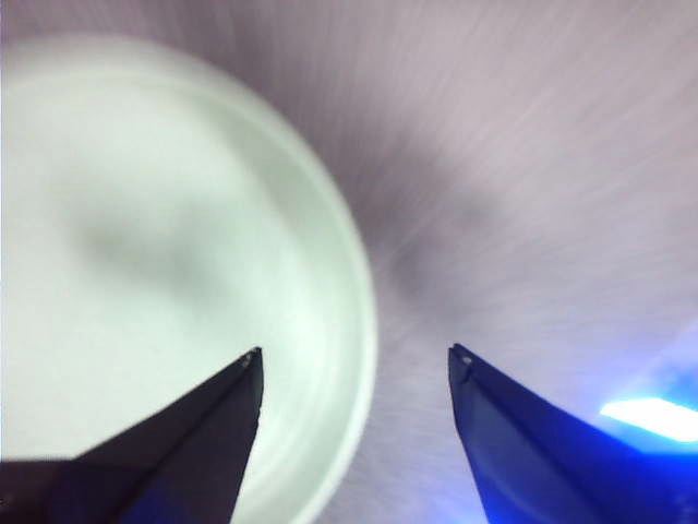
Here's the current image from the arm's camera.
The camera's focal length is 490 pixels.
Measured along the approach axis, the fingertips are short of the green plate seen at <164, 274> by 6.6 cm.
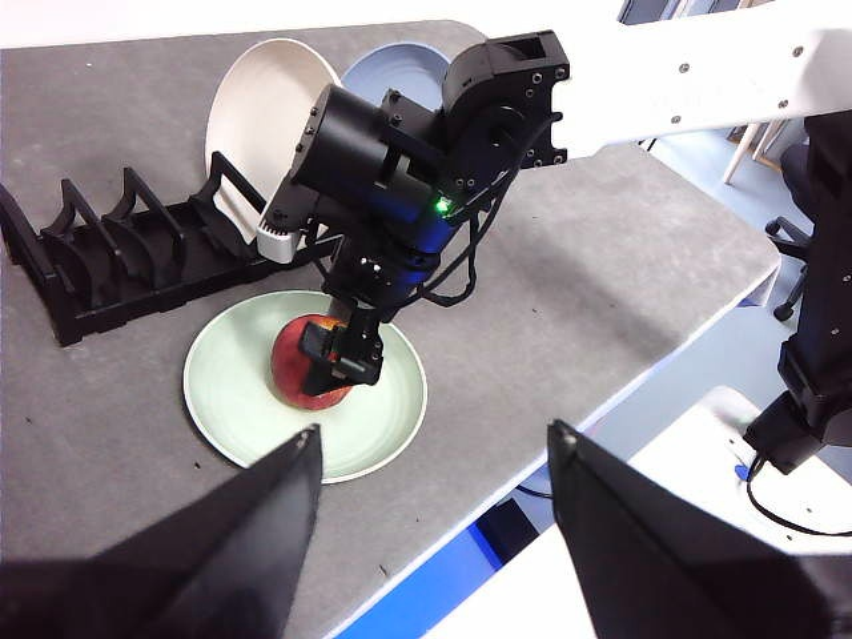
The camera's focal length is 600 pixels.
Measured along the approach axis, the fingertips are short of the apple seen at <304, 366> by 30.8 cm.
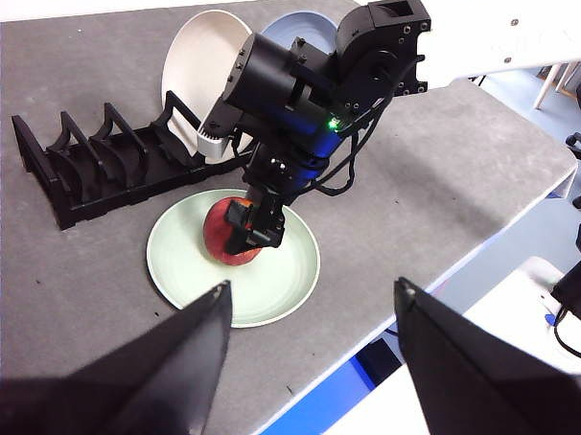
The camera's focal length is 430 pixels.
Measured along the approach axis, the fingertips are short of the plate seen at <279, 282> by 33.7 cm.
